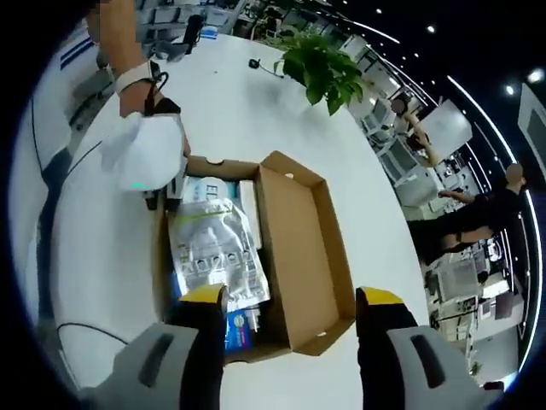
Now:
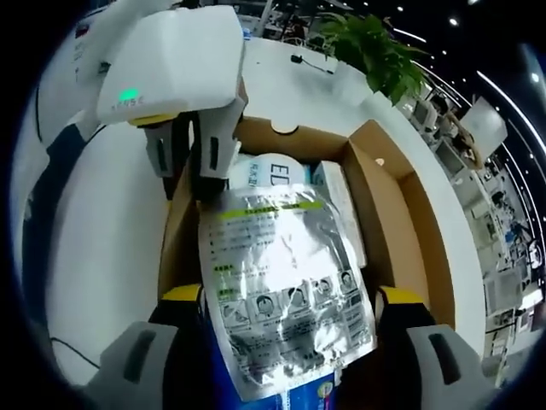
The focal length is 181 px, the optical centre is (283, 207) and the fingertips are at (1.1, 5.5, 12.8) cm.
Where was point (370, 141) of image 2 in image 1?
[278, 163]
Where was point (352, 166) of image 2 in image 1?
[259, 183]
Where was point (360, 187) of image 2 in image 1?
[261, 199]
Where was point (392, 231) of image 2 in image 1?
[281, 227]
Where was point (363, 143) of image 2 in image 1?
[272, 165]
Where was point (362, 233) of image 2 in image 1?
[260, 228]
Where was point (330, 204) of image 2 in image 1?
[240, 211]
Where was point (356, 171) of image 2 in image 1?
[260, 187]
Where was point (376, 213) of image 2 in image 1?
[267, 216]
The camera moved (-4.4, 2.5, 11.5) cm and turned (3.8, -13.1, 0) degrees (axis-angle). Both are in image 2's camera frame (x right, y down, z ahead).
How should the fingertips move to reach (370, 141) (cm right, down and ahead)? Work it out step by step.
In image 1: (278, 163)
Lens distortion: too large to triangulate
Depth ≈ 18.8 cm
Right of the camera ≈ 10.4 cm
Down from the camera ≈ -8.0 cm
Offset = (right, down, depth) − fingertips = (10.4, -8.0, 18.8) − (1.1, 5.5, 12.8) = (9.3, -13.5, 6.0) cm
Between the fingers? no
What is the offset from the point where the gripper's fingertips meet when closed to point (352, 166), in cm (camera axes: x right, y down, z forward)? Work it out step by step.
In image 1: (259, 183)
Lens distortion: too large to triangulate
Depth ≈ 17.4 cm
Right of the camera ≈ 7.2 cm
Down from the camera ≈ -4.3 cm
Offset = (right, down, depth) − fingertips = (7.2, -4.3, 17.4) − (1.1, 5.5, 12.8) = (6.1, -9.8, 4.6) cm
Between the fingers? no
